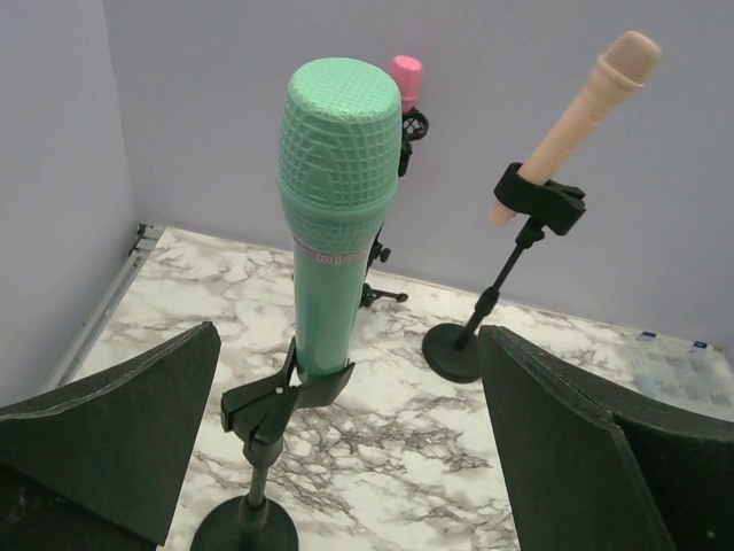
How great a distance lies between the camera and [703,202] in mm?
699

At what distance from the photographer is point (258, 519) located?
367 millimetres

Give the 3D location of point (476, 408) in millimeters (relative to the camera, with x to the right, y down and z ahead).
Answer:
(159, 189, 668)

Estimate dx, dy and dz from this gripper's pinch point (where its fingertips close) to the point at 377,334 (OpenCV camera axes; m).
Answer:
(0.019, 0.067, 0.571)

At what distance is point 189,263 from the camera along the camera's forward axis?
0.725 m

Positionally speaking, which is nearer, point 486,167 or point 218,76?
point 218,76

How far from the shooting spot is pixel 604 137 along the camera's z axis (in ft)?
2.083

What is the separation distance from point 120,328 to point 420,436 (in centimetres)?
43.6

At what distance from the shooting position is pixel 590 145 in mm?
644

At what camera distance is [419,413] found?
63.7 cm

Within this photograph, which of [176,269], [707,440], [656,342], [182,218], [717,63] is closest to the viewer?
[707,440]

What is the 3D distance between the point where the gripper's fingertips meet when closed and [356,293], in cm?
6.9

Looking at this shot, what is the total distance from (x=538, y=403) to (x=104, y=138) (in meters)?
0.688

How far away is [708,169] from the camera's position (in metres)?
0.660

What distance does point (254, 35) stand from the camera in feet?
1.847

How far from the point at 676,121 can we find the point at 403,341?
0.499 m

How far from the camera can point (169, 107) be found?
633 millimetres

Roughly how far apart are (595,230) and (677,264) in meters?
0.181

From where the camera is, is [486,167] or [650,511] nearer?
[650,511]

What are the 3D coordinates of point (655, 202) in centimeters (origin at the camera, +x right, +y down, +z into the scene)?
(45.1, -12.4, 70.3)

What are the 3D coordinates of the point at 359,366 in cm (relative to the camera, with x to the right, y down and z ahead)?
(-1.6, 12.7, 66.9)

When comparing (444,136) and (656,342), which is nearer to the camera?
(444,136)

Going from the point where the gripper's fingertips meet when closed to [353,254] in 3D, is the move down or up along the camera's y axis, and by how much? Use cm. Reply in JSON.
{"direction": "up", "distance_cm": 3.0}

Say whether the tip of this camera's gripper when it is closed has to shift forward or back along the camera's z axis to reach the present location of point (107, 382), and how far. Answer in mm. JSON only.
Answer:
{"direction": "back", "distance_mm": 55}

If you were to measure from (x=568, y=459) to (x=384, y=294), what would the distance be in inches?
25.88

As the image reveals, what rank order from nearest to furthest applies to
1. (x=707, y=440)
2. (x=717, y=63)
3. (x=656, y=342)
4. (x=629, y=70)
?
(x=707, y=440) < (x=629, y=70) < (x=717, y=63) < (x=656, y=342)

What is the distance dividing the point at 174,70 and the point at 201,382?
59.7cm
